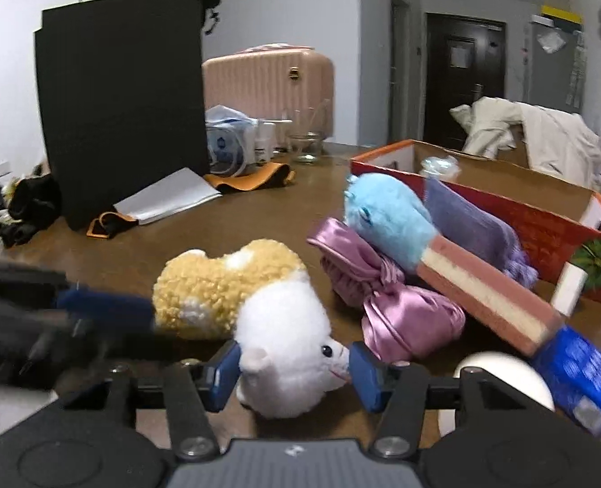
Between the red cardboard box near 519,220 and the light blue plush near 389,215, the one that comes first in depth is the light blue plush.
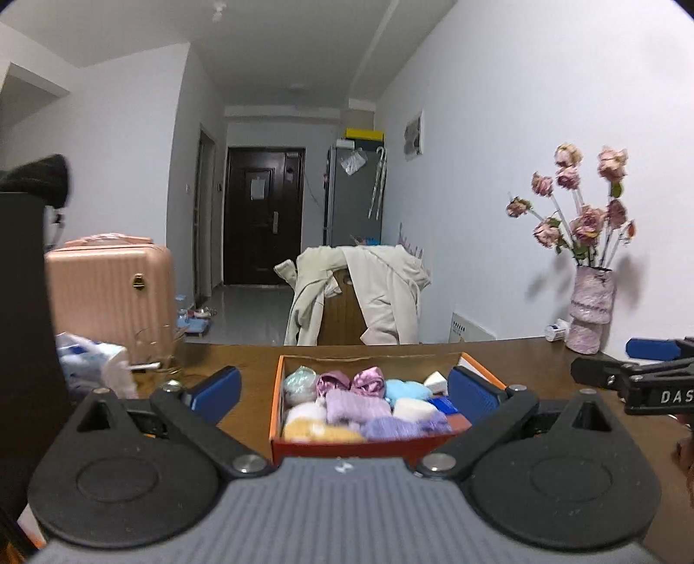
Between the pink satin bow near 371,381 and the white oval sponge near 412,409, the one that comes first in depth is the white oval sponge.
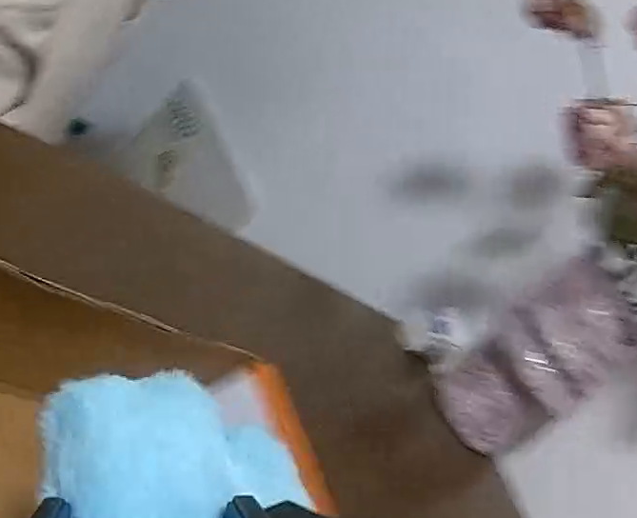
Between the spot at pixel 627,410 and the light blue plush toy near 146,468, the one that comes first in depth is the light blue plush toy near 146,468.
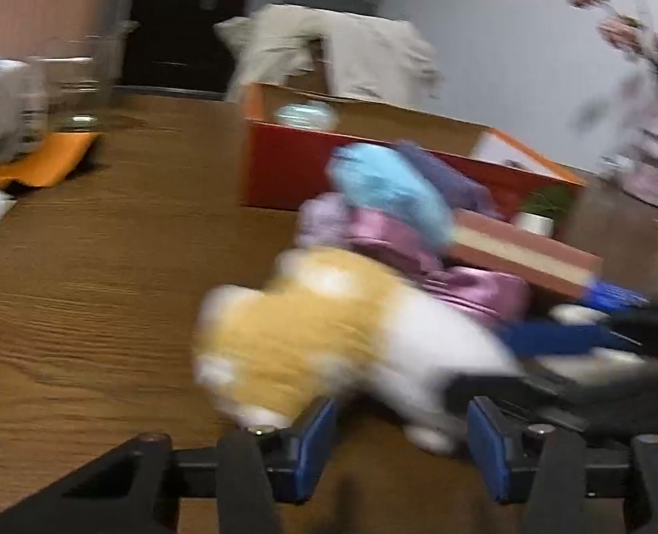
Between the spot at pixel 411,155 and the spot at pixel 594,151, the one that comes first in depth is the spot at pixel 411,155.
